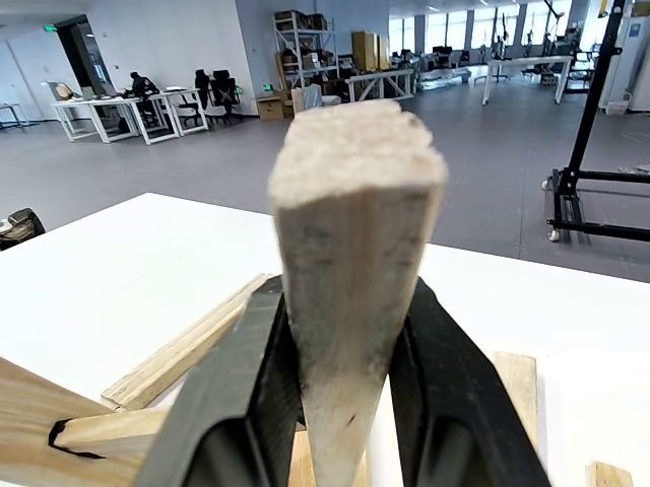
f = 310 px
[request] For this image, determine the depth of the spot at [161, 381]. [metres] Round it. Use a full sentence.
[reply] The depth of the spot at [161, 381] is 0.30 metres.
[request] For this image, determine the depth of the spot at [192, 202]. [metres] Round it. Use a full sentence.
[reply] The depth of the spot at [192, 202] is 0.67 metres.
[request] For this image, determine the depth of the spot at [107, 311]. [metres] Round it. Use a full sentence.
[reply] The depth of the spot at [107, 311] is 0.40 metres.
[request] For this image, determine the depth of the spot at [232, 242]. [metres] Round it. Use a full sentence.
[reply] The depth of the spot at [232, 242] is 0.51 metres.
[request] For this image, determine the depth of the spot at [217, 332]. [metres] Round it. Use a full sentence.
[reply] The depth of the spot at [217, 332] is 0.33 metres.
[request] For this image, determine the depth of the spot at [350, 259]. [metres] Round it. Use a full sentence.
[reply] The depth of the spot at [350, 259] is 0.05 metres.
